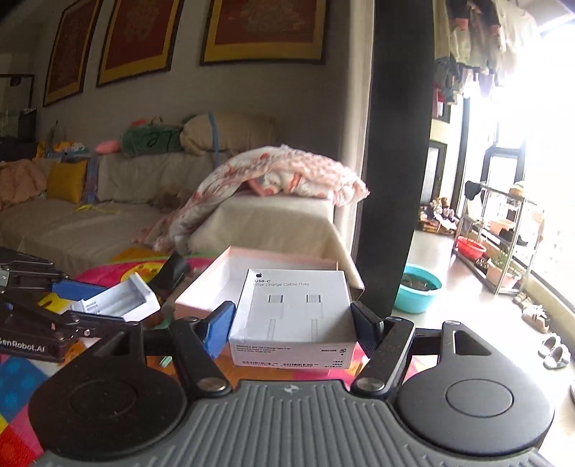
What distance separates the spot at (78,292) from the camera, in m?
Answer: 0.37 m
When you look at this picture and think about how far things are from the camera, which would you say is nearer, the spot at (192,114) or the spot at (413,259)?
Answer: the spot at (192,114)
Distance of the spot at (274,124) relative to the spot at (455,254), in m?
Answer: 2.19 m
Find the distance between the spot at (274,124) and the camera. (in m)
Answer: 1.22 m
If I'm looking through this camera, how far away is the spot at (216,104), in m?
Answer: 1.28 m
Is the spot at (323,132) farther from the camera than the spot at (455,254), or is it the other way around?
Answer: the spot at (455,254)
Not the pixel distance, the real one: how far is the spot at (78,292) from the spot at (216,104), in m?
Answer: 1.24 m
